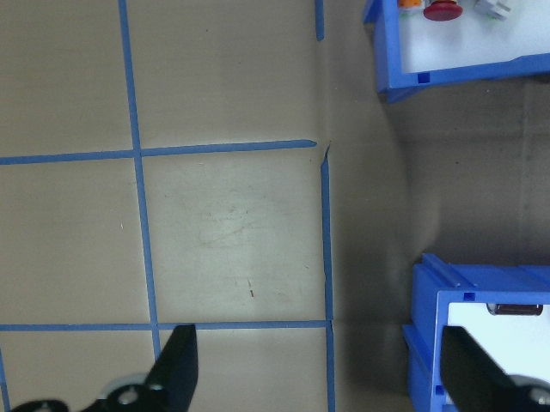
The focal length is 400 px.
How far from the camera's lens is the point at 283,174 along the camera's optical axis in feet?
1.65

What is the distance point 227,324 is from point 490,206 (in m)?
0.37

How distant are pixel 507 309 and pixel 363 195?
205 millimetres

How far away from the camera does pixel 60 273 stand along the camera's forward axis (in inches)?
21.54

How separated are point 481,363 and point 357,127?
0.40 meters

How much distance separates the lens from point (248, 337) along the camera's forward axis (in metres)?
0.54

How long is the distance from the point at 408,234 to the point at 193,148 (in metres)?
0.29

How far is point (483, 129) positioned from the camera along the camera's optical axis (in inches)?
18.63

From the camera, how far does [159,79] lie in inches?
19.62

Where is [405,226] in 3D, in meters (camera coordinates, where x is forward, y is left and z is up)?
(0.498, -0.158, -0.025)

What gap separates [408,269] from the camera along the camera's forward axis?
505 millimetres

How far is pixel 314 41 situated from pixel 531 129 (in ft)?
0.91

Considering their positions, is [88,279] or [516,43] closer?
[516,43]

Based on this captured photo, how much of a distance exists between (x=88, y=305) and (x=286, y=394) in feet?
0.98

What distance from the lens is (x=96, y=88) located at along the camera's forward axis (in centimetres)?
50.7

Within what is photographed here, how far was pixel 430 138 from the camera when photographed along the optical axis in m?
0.48

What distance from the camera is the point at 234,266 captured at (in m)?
0.52

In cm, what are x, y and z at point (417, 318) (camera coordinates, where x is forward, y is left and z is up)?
(48.4, -16.9, -13.6)

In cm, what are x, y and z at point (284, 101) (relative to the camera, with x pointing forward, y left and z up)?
(48.9, -0.7, 12.9)
